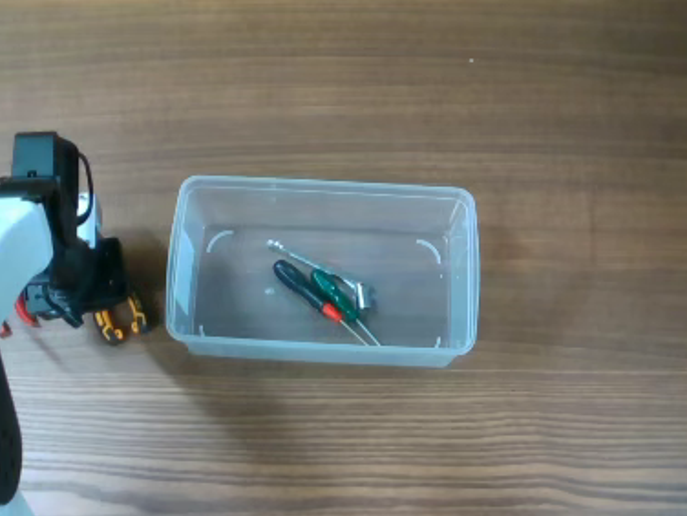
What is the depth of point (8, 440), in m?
0.510
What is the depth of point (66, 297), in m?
0.819
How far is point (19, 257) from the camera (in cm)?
61.0
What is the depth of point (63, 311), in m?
0.842
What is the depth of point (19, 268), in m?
0.610
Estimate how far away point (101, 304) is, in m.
0.855
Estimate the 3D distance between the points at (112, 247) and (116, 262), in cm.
1.7
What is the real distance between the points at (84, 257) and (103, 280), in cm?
5.0
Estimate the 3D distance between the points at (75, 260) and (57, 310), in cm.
8.8
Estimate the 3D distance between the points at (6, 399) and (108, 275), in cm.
34.3
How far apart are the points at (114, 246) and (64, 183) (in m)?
0.102
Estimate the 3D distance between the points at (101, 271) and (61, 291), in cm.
5.4
